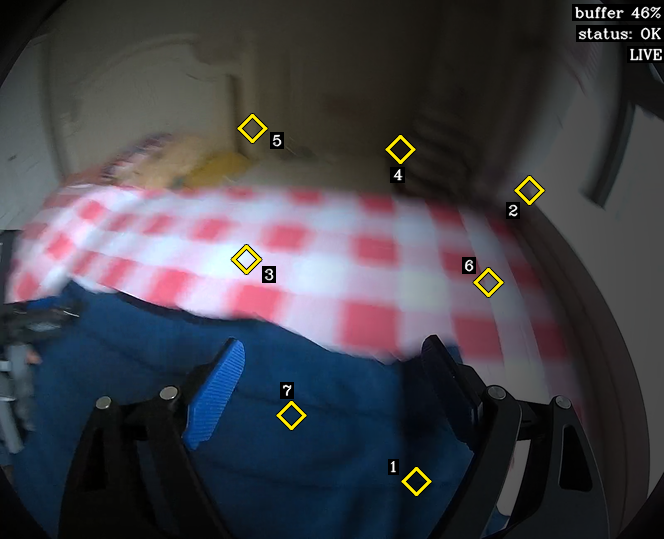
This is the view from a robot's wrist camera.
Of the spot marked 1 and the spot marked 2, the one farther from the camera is the spot marked 2.
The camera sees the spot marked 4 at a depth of 95.9 centimetres.
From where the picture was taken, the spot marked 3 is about 28.7 centimetres away.
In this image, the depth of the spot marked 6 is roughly 27.7 centimetres.
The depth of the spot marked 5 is 90.1 centimetres.
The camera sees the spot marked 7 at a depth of 15.2 centimetres.
